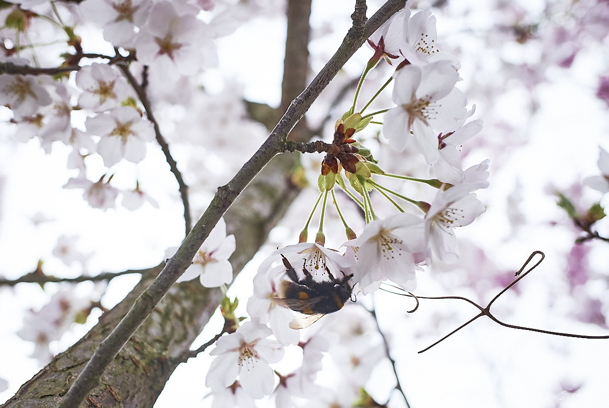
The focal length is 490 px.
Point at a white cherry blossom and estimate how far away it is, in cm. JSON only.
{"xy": [424, 107], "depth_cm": 13.0}
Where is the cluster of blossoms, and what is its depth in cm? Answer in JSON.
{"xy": [382, 237], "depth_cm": 13.0}
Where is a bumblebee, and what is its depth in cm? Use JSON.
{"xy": [311, 295], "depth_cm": 13.1}
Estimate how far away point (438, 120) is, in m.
0.13
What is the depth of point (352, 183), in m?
0.14
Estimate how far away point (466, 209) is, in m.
0.13
